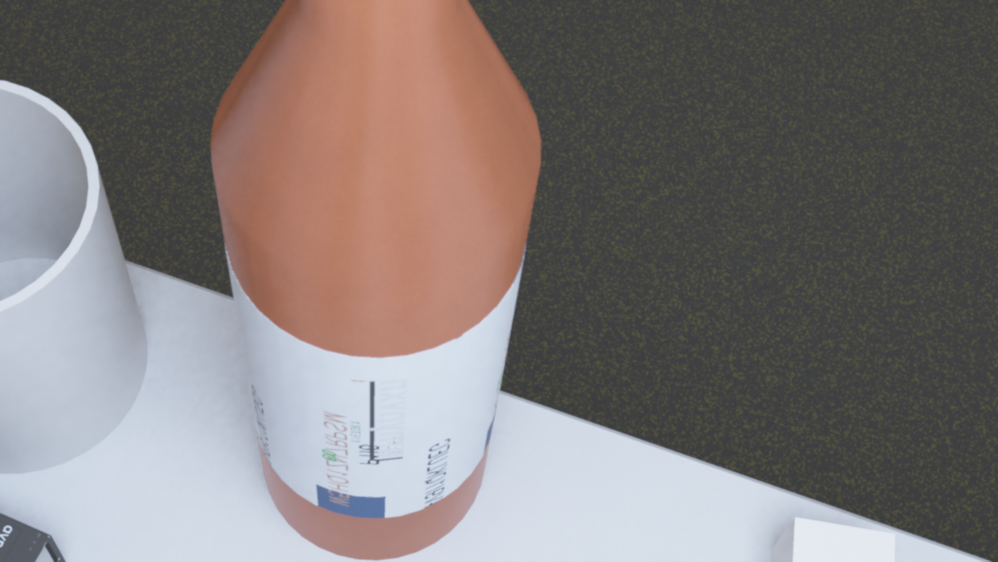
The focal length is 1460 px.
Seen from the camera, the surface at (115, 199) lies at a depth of 1.43 m.
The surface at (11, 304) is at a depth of 0.40 m.
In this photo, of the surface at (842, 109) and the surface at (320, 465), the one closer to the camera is the surface at (320, 465).
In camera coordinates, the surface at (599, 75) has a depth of 1.55 m.
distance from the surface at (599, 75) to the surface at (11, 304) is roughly 1.20 m
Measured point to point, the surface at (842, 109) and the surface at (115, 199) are 0.76 m apart.
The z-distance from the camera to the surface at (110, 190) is 1.43 m.
